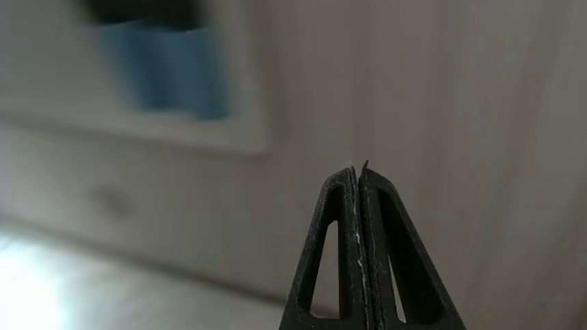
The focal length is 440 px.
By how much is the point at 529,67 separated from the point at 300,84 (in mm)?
321

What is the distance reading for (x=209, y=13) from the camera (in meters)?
0.67

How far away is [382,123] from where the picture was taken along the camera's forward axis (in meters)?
0.69

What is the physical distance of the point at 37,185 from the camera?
4.081 feet

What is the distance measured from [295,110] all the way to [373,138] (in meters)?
0.14

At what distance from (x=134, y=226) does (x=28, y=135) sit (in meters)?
0.32

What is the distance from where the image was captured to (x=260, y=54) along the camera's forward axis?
677 mm

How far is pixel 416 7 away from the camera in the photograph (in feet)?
1.86

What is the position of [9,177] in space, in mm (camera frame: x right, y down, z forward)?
(-790, 37, 1280)

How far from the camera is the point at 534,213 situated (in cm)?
68.0

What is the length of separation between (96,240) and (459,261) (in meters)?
1.04

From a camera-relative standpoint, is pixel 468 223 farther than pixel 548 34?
Yes

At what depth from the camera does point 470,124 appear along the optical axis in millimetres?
633

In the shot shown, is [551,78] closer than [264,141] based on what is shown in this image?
Yes

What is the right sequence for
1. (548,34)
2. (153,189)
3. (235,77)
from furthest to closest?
(153,189) → (235,77) → (548,34)

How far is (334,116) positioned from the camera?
2.349ft

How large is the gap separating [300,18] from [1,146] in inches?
37.53

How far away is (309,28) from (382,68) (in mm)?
115

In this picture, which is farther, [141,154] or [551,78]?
[141,154]

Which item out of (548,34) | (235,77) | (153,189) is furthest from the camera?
(153,189)

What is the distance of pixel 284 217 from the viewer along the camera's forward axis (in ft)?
3.01

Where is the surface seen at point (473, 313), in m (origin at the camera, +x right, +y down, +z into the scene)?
(0.375, 0.308, 0.886)

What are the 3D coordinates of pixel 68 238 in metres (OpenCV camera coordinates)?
(-0.696, 0.231, 1.402)
